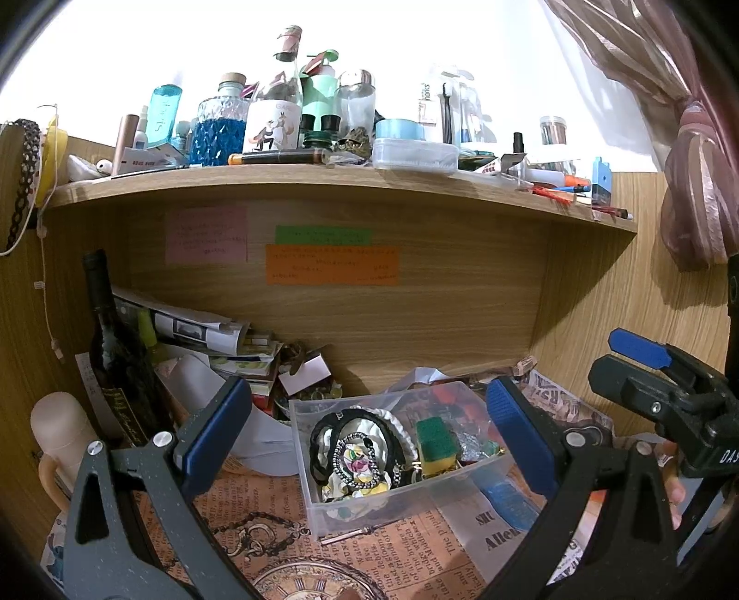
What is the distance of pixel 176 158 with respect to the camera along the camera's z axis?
0.203 meters

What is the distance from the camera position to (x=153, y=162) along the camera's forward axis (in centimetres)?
19.7

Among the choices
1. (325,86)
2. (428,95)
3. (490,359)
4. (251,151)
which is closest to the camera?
(251,151)

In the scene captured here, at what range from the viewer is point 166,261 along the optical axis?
14.60 inches

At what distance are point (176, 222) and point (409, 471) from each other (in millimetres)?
471

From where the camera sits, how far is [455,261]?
1.530 ft

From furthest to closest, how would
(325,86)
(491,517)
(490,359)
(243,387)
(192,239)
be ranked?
(490,359)
(192,239)
(325,86)
(491,517)
(243,387)

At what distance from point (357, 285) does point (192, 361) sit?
269 millimetres

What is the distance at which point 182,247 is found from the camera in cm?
37.2

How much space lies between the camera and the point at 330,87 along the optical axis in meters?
0.279

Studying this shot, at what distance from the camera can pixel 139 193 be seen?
17.3 cm

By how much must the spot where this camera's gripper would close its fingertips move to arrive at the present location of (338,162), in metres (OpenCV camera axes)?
(-0.023, -0.138, 0.066)

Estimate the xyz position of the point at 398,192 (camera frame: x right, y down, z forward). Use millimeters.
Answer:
(25, -92, 232)

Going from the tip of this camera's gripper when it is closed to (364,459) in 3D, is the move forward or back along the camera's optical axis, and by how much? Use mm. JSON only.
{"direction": "forward", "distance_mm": 121}

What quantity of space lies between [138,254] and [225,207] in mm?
180

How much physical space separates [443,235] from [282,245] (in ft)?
0.842

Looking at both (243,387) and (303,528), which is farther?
(303,528)

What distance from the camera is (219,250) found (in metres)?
0.388

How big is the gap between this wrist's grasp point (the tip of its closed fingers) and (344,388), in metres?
0.385

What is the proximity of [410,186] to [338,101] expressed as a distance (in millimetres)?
176

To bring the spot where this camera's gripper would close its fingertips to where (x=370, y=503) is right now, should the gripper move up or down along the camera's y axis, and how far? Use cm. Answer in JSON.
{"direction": "down", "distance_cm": 15.0}

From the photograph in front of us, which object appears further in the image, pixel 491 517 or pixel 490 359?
pixel 490 359

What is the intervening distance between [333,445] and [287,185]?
0.257 m

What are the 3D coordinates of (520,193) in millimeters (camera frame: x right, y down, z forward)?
(139, -98, 223)

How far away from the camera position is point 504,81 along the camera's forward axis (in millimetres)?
398

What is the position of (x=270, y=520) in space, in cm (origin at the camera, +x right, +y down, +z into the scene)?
(-10.7, 24.0, 22.4)

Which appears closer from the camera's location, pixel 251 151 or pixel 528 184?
pixel 251 151
